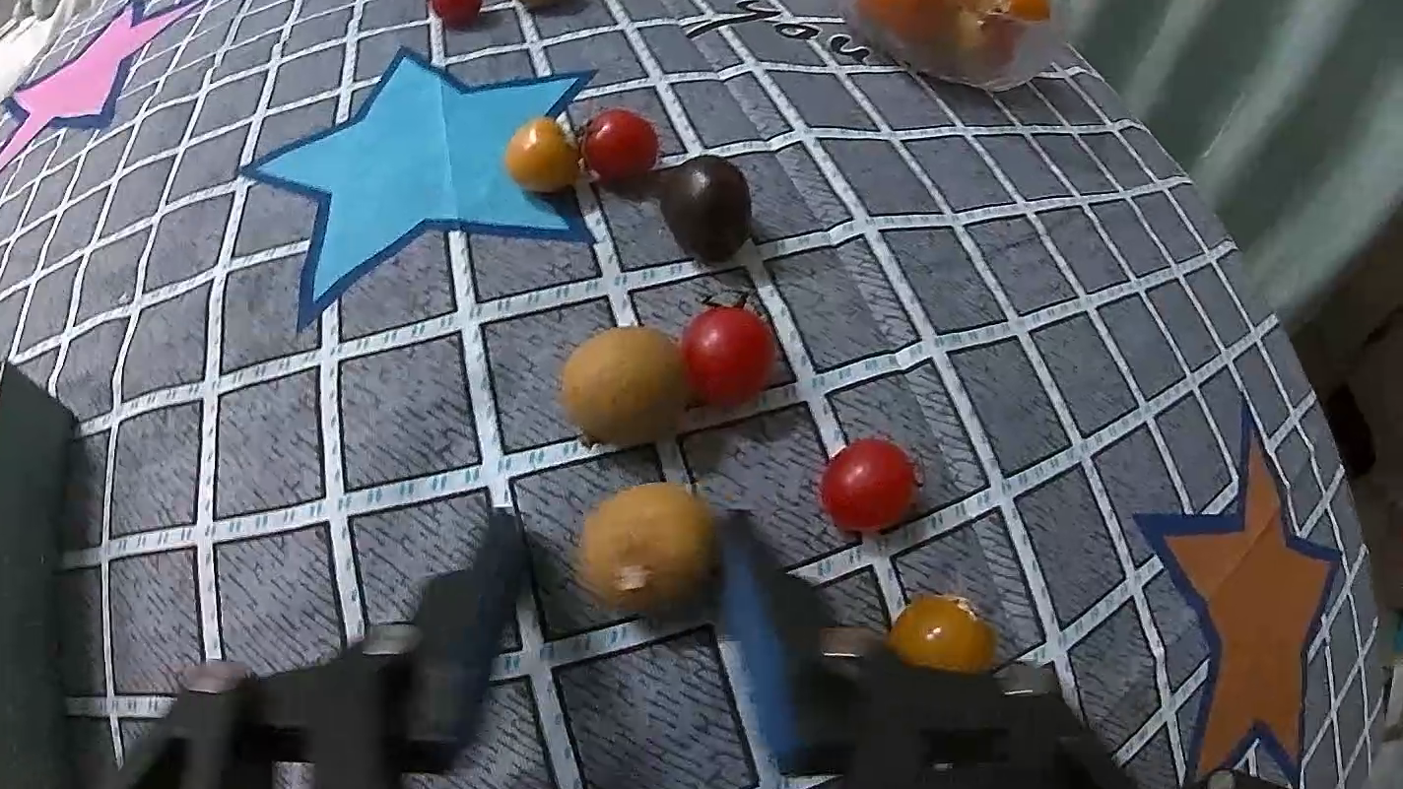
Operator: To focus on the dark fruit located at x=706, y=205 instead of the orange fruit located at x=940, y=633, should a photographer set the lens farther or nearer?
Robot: Farther.
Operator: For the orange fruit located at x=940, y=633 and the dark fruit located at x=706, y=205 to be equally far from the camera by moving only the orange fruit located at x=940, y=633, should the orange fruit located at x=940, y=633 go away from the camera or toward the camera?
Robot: Away from the camera.
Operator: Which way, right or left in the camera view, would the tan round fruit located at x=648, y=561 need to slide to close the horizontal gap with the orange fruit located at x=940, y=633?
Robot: Right.
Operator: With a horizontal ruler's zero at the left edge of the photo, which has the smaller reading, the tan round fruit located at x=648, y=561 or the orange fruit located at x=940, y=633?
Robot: The tan round fruit.
